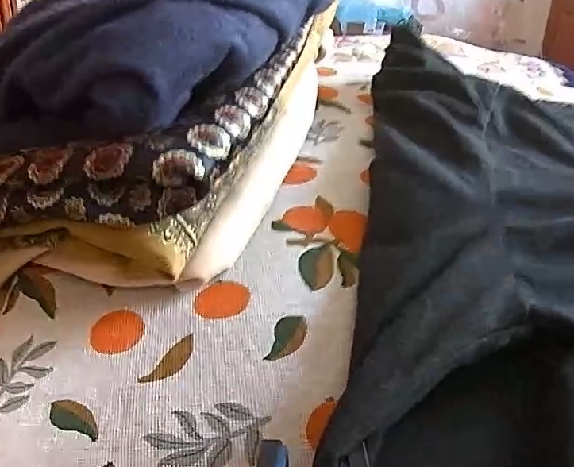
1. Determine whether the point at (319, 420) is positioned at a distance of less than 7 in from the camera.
yep
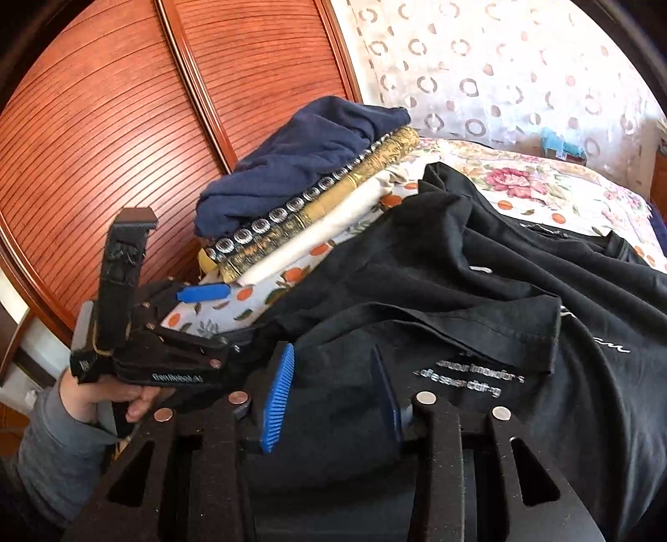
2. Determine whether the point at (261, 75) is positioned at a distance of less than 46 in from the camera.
yep
